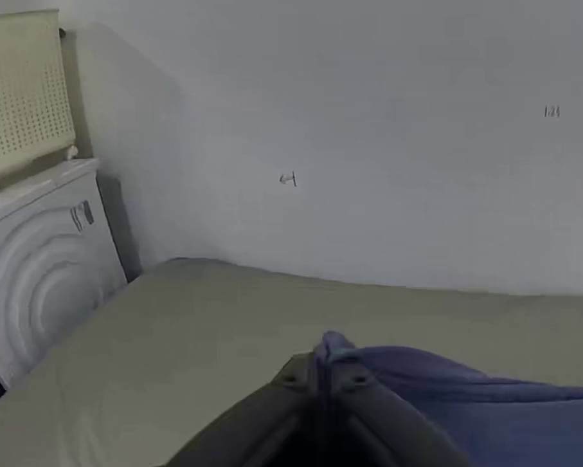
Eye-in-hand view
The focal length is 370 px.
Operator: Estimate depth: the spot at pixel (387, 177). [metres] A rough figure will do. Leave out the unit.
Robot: 0.84
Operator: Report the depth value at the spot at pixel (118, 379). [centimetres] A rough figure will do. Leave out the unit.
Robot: 67
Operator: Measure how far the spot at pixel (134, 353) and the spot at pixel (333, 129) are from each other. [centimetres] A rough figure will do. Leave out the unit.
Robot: 69
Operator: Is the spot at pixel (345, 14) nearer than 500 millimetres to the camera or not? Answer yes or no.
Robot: No
